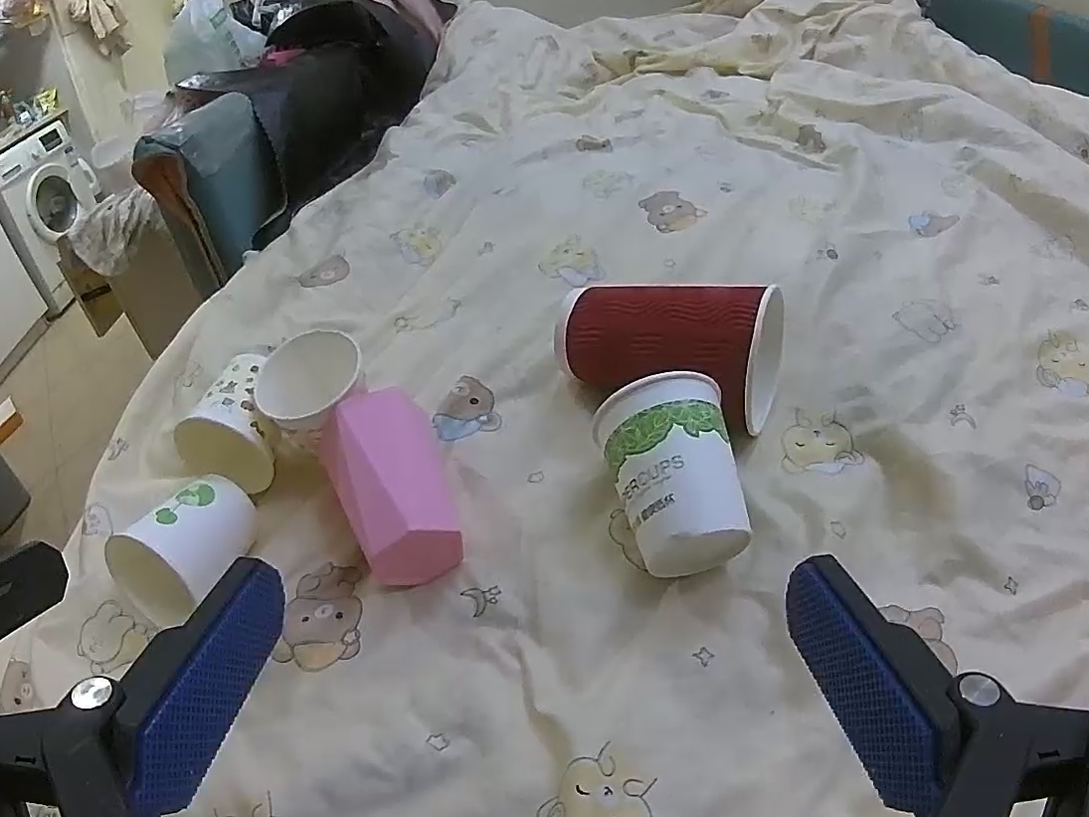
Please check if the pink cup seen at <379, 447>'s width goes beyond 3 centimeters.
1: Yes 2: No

1: Yes

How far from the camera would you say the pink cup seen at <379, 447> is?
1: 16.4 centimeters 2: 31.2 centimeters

2: 31.2 centimeters

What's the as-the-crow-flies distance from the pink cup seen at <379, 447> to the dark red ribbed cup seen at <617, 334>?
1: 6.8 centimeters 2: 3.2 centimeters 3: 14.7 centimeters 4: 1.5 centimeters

3: 14.7 centimeters

